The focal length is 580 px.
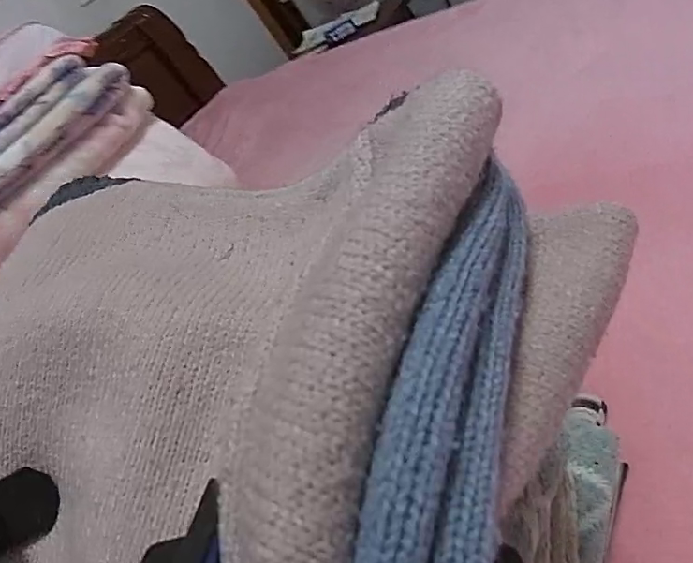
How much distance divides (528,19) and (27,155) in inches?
35.02

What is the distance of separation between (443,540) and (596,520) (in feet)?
0.761

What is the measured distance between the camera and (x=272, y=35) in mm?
2151

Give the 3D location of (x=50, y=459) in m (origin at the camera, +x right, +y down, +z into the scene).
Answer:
(-0.072, 0.042, 0.121)

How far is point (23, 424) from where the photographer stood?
12.6cm

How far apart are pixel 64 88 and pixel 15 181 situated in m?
0.151

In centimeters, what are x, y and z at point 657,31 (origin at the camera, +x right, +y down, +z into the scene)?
(45.6, -38.0, 69.9)

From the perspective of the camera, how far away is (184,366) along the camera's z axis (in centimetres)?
11.2

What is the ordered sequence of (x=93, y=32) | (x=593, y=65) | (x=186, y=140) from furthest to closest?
(x=93, y=32)
(x=186, y=140)
(x=593, y=65)

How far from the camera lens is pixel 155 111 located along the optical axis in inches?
60.29

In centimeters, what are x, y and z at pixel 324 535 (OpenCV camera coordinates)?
(-0.3, 3.1, 6.5)

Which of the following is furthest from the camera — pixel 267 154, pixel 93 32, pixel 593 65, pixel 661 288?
pixel 93 32

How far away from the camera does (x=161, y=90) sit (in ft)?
5.040

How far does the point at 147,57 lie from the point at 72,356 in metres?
1.613

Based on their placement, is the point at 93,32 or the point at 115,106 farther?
the point at 93,32

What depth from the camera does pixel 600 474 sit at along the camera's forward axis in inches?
10.46

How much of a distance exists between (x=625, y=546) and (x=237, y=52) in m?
2.045

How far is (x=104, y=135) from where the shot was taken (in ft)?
2.407

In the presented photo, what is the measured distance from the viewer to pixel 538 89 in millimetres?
752

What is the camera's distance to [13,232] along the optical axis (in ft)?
2.006

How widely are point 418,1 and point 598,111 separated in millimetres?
1524

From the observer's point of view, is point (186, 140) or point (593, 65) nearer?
point (593, 65)

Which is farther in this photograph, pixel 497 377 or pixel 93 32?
pixel 93 32
